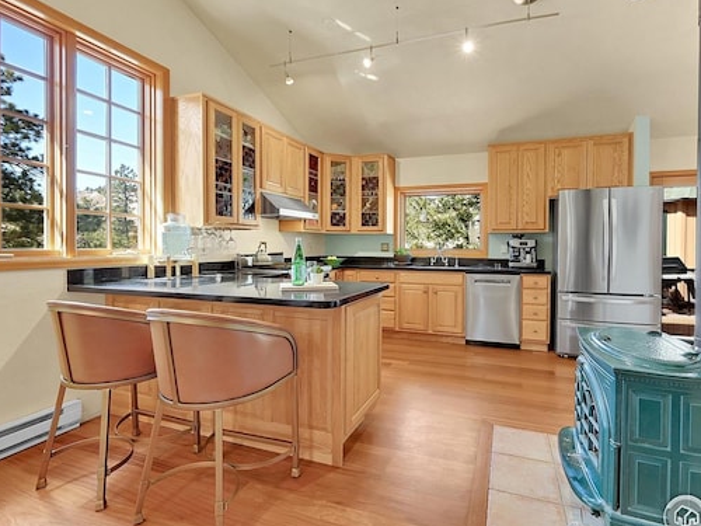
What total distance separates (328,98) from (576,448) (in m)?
4.18

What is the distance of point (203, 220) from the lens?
127 inches

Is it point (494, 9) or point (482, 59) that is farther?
point (482, 59)

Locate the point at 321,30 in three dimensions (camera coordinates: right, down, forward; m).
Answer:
(-0.25, -2.15, 3.53)

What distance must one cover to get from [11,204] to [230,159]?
152 cm

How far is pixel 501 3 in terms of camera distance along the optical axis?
292 centimetres

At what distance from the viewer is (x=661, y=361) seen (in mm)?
1212

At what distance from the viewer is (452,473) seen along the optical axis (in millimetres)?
1878

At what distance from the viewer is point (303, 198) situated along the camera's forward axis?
4.74 meters

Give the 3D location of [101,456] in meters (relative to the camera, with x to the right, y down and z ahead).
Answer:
(-1.10, 0.87, 1.79)

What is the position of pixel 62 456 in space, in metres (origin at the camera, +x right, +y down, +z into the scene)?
(-1.57, 1.07, 2.21)

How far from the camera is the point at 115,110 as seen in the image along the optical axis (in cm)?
303

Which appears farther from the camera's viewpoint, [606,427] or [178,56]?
[178,56]

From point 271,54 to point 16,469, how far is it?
3778mm

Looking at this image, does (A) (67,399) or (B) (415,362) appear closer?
(A) (67,399)

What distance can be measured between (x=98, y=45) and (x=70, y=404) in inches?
95.7

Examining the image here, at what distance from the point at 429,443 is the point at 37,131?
10.1 ft

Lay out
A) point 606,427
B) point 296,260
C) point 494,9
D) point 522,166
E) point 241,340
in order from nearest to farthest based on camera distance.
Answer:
point 606,427, point 241,340, point 296,260, point 494,9, point 522,166

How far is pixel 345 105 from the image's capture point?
454cm

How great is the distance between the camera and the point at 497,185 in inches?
176

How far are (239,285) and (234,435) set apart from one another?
35.9 inches

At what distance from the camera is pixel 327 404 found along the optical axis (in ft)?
6.65

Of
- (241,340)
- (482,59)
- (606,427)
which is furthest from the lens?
(482,59)
